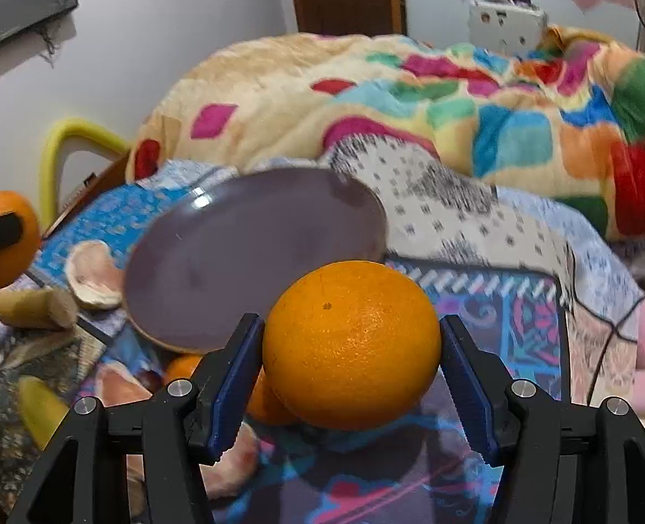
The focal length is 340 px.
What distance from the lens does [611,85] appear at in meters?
0.371

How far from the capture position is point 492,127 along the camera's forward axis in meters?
0.408

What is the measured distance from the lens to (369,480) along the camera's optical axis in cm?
12.7

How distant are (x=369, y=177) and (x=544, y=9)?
1.825m

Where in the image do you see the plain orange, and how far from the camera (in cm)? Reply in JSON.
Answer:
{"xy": [353, 342], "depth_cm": 9.4}

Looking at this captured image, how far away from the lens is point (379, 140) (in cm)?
37.6

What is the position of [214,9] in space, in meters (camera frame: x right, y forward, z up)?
(-0.684, 1.546, 1.476)

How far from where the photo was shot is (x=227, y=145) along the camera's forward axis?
0.518 meters

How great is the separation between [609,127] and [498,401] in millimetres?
516

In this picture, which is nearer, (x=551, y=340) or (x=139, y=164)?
(x=551, y=340)

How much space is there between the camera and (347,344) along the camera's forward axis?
0.309ft

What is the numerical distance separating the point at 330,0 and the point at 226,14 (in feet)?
2.881

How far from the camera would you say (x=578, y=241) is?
32.4 centimetres

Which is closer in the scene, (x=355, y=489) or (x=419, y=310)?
(x=419, y=310)

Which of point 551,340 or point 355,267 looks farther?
point 551,340

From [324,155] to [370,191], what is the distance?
18.6 centimetres

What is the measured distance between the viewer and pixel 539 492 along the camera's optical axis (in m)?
0.041

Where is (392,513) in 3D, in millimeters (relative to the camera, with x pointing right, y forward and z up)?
(27, 113, -108)
